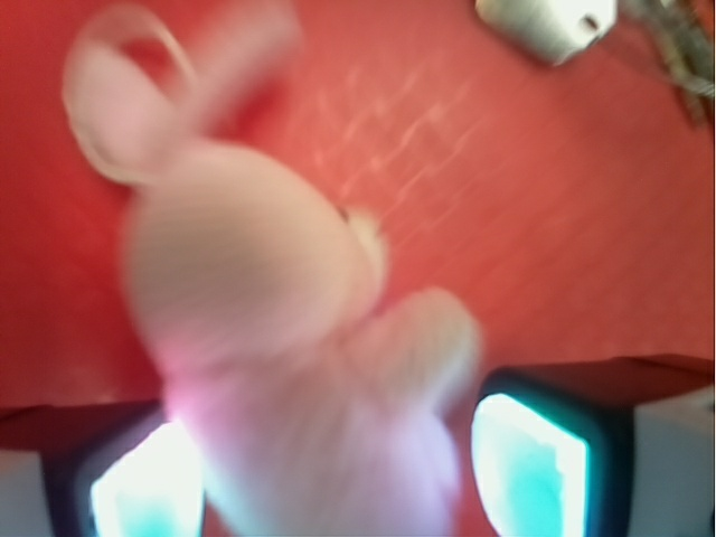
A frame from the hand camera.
Would you say pixel x=406, y=74 sits under 6 inches away from the camera? Write 1 for yes and 0 for no. 1
Depth of pixel x=558, y=185 from the viewer? Give it in inches. Tell me briefly. Roughly 3.1 inches from the viewpoint.
Depth to pixel x=96, y=45, please. Give it in inches. Tell me briefly. Roughly 2.6 inches.
Pixel x=359, y=76 is how far from the camera? Give it in inches. Tell me briefly. 2.8 inches.
Range to pixel x=540, y=201? Give it in inches. Tell me briefly. About 3.1 inches.
What distance is there between pixel x=370, y=184 and pixel x=263, y=109? Give it in inches. Tell me briefly. Estimated: 1.0 inches.
camera to pixel x=263, y=109 distance pls
Give it in inches. Tell me briefly. Maybe 2.7 inches.
How far does pixel x=370, y=184 lie from the point of view of this shot? Give it in inches. Tell me briefly. Looks like 2.9 inches.
